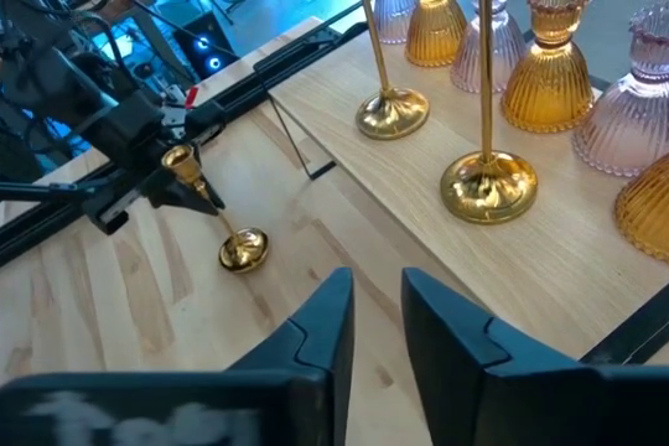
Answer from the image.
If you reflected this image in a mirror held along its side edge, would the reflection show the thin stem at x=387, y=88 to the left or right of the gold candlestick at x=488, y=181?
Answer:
Right
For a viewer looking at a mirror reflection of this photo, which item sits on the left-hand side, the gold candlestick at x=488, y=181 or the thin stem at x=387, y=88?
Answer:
The gold candlestick
